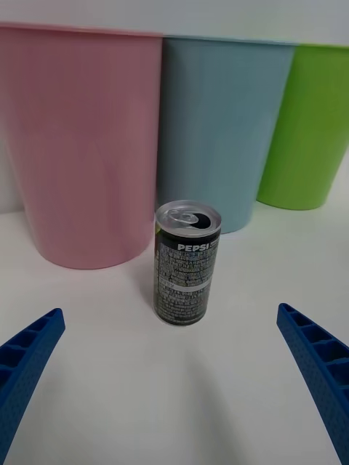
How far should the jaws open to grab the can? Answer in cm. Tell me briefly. About 4.8 cm across.
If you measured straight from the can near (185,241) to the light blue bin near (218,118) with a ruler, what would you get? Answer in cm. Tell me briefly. Roughly 16.3 cm in a straight line.
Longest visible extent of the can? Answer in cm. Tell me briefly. Probably 11.2 cm.
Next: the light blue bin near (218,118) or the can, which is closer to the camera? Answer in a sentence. It looks like the can is nearer.
